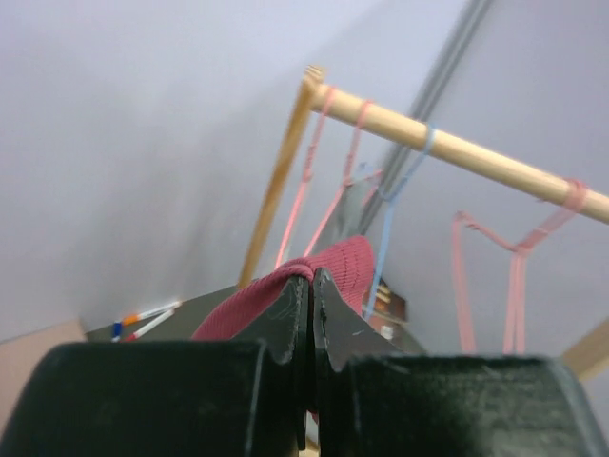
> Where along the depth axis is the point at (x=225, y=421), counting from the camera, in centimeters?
Roughly 3.1 centimeters.
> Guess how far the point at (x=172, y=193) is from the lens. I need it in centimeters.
Close to 60.9 centimeters.
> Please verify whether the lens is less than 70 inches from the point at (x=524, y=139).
Yes
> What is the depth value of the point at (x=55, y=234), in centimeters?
Looks like 52.7 centimeters.
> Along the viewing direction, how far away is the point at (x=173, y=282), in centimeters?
Its depth is about 75.3 centimeters.
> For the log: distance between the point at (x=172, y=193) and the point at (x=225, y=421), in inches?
24.5 inches or so.
